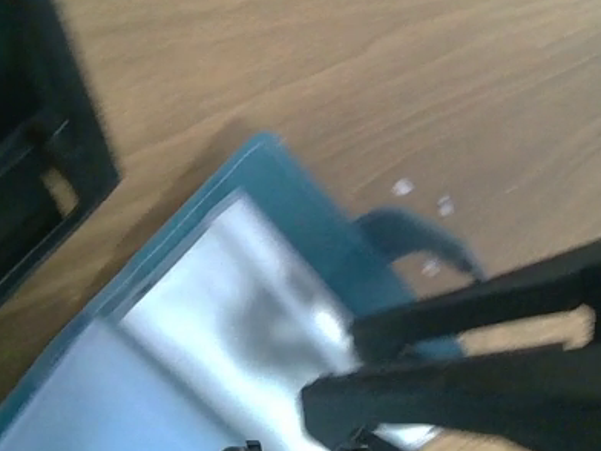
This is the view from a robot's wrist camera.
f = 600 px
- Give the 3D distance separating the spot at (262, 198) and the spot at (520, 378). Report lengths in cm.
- 10.7 centimeters
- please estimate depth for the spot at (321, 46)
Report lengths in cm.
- 22.1 centimeters
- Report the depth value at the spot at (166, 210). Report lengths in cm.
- 17.3 centimeters
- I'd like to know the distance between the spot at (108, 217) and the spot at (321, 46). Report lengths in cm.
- 10.3 centimeters
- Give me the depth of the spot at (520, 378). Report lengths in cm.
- 10.2 centimeters
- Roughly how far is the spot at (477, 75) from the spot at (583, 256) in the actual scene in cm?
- 14.4 centimeters
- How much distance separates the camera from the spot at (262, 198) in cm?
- 19.0 centimeters
